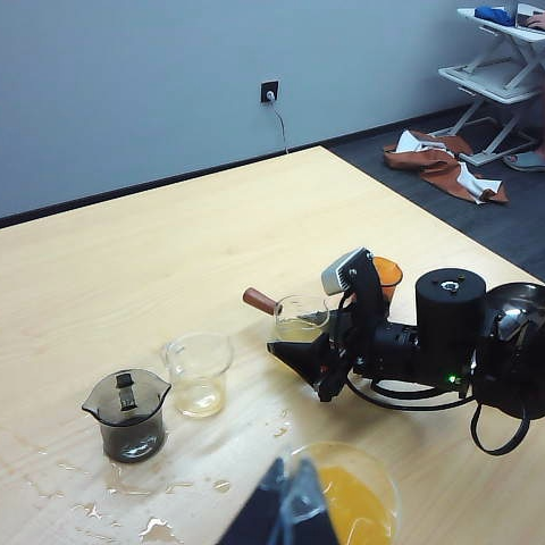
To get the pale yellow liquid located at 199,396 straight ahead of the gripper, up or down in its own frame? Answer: Go down.
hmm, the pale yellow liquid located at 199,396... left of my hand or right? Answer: Left, no doubt.
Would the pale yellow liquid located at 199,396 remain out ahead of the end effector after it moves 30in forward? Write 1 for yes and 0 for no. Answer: 0
